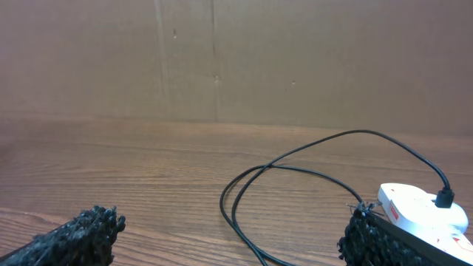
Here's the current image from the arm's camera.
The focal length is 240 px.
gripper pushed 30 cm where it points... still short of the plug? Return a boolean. False
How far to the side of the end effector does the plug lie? Right by 23.3 cm
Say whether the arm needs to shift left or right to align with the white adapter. Right
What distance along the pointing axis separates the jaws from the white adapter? 12.1 cm
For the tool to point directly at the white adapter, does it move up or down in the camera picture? Down
